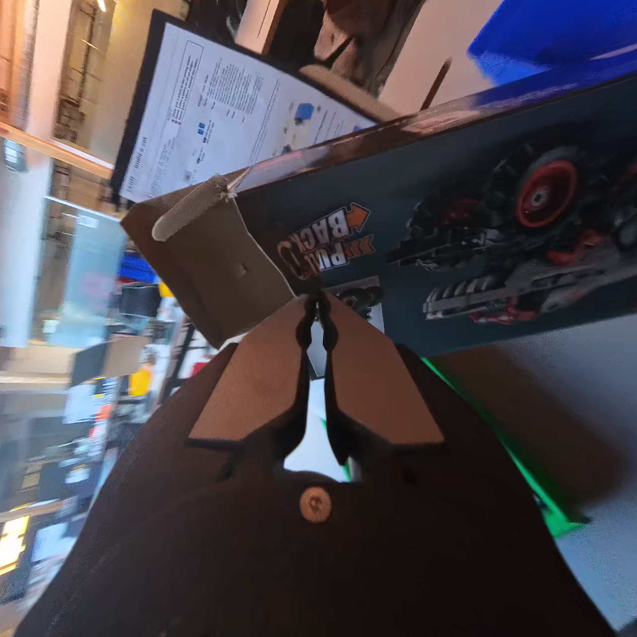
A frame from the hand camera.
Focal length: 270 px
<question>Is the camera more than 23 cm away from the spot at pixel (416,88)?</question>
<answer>Yes</answer>
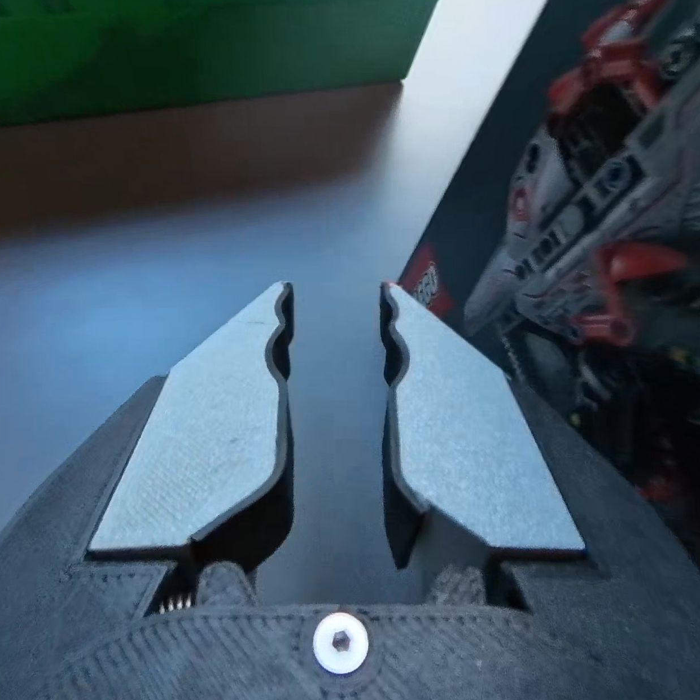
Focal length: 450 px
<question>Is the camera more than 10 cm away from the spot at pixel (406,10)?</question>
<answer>Yes</answer>
